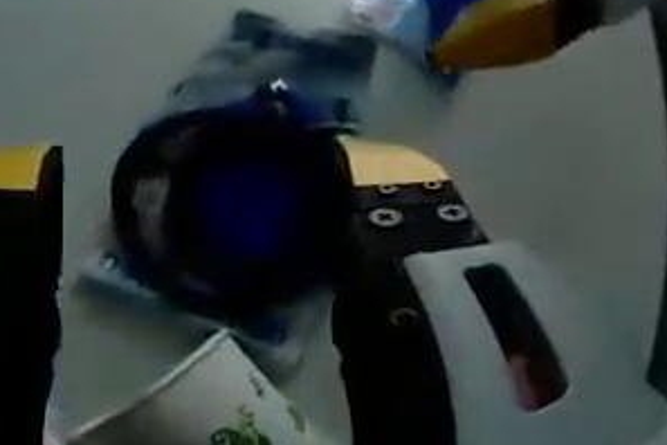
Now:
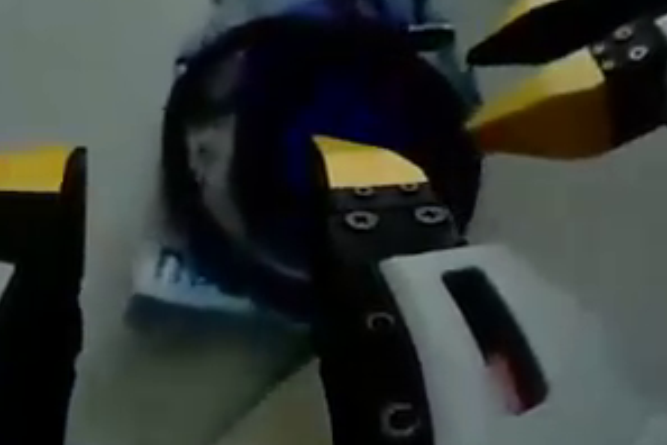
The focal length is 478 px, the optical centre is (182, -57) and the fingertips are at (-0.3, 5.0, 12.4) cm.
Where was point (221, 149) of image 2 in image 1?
[159, 198]
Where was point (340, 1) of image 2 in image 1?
[263, 102]
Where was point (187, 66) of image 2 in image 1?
[142, 134]
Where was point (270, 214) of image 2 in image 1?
[186, 247]
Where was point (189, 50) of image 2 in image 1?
[149, 124]
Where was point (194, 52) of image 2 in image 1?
[151, 128]
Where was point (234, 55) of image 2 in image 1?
[186, 130]
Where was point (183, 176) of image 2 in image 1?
[126, 212]
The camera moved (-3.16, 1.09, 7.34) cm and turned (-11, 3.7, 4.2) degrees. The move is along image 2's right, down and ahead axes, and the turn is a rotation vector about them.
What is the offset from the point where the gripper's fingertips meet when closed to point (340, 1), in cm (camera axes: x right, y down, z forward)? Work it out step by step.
Same point in image 1: (263, 102)
Lens distortion: small
Without the rotation = (263, 102) rotated by (11, -3.7, -4.2) degrees = (236, -1)
Parallax in x = 236 - 340 = -104 px
Pixels from centre = 236 - 182 = 54 px
Depth = (focal length * move right - pixels from centre * move ahead) / parallax = (478 * (-3.16) - 54 * 7.34) / (-104) = (-1510.48 - 396.36) / (-104) = -1906.84 / (-104) = 18.3 cm
Right of the camera: about 6.4 cm
Down from the camera: about 2.3 cm
Offset = (right, down, depth) - fingertips = (6.4, 2.3, 18.3) - (-0.3, 5.0, 12.4) = (6.7, -2.7, 5.9) cm
Between the fingers? no
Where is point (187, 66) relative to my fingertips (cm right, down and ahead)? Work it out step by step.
Same point in image 1: (142, 134)
Lens distortion: small
Without the rotation = (142, 134) rotated by (11, -3.7, -4.2) degrees = (124, 38)
Parallax in x = 124 - 187 = -63 px
Pixels from centre = 124 - 182 = -58 px
Depth = (focal length * move right - pixels from centre * move ahead) / parallax = (478 * (-3.16) - (-58) * 7.34) / (-63) = (-1510.48 - (-425.72)) / (-63) = -1084.76 / (-63) = 17.2 cm
Right of the camera = (x - centre x) * depth / focal length = (187 - 182) * 17.2 / 478 = 0.2 cm
Down from the camera = (y - centre y) * depth / focal length = (66 - (-57)) * 17.2 / 478 = 4.4 cm
Offset = (right, down, depth) - fingertips = (0.2, 4.4, 17.2) - (-0.3, 5.0, 12.4) = (0.5, -0.6, 4.8) cm
Between the fingers? no
